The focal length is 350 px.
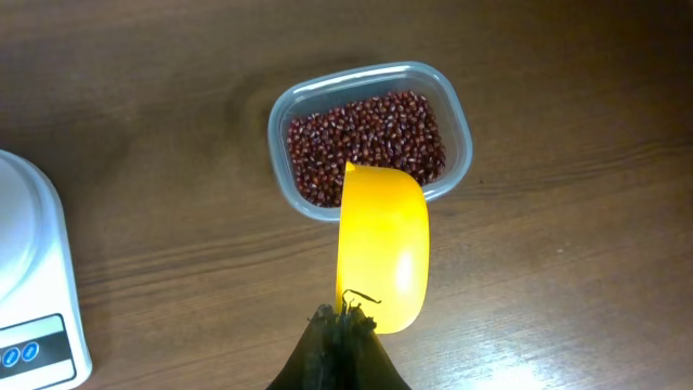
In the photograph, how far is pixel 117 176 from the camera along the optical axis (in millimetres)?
332

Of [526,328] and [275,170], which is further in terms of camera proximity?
[526,328]

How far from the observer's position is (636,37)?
1.367 feet

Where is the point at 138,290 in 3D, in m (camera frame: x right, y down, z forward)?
(-0.185, 0.087, 0.314)

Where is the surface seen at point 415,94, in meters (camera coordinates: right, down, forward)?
(0.066, -0.091, 0.321)

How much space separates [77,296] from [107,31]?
0.26 metres

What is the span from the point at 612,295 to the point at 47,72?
609mm

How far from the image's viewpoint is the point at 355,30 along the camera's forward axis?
0.39 m

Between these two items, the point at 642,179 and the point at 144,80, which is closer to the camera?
the point at 144,80

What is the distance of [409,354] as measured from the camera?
0.33m

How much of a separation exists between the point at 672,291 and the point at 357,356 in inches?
17.77

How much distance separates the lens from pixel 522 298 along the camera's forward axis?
34.3 cm

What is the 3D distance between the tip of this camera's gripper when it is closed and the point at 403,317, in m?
0.02

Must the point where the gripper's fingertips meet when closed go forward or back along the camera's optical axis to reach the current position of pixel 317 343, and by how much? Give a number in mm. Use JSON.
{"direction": "back", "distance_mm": 25}

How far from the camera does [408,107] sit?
321 mm

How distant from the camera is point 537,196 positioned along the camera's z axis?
36.5cm

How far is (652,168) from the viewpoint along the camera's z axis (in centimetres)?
38.3

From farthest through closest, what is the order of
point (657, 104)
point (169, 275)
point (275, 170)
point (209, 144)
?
point (657, 104) > point (209, 144) > point (169, 275) > point (275, 170)

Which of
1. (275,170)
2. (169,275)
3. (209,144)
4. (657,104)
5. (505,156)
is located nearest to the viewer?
(275,170)

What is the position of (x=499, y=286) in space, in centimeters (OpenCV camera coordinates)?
(15.3, 9.0, 34.4)

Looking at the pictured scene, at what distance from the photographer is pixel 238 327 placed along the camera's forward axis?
31.6cm

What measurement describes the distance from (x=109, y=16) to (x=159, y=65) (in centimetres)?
7.7

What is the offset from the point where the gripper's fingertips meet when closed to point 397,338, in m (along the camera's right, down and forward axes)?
(0.051, 0.099, 0.231)

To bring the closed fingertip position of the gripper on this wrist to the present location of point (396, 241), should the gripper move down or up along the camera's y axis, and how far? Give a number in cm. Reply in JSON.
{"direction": "up", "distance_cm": 2.1}

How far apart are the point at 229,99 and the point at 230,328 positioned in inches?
8.75

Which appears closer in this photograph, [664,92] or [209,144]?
[209,144]

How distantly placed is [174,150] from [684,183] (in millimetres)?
542
